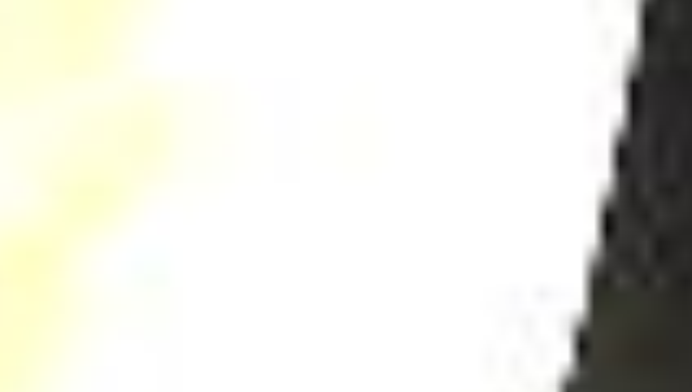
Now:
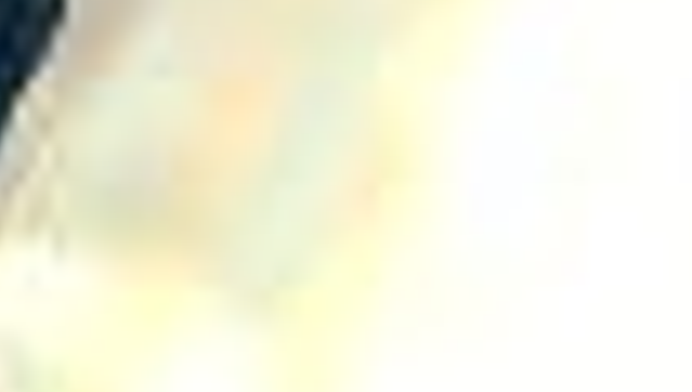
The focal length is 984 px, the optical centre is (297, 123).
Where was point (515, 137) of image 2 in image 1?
out of view
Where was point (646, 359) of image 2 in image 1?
out of view
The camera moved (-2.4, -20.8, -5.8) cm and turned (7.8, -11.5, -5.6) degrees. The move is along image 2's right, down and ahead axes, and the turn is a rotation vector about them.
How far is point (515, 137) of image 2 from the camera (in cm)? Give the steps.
In image 1: out of view, so can't triangulate
Depth by eye ≈ 35.5 cm
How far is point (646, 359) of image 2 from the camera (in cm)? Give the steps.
In image 1: out of view, so can't triangulate
Depth by eye ≈ 34.0 cm
